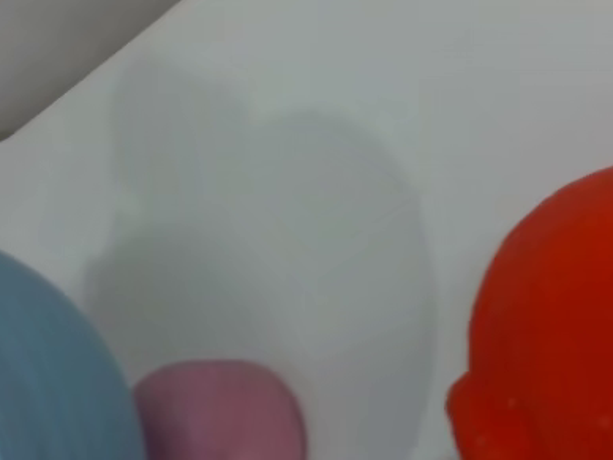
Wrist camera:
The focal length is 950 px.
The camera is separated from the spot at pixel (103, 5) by 0.474 meters.
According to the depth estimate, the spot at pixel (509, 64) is 0.289 meters from the camera.
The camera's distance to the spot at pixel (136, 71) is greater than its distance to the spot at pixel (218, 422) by 0.141 meters.
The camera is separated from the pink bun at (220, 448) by 0.298 meters.
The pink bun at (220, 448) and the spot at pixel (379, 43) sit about 0.146 meters from each other.
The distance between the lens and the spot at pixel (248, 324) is 0.352 meters.
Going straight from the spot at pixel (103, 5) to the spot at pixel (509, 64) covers 0.251 meters.
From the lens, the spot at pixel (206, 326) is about 0.370 meters away.
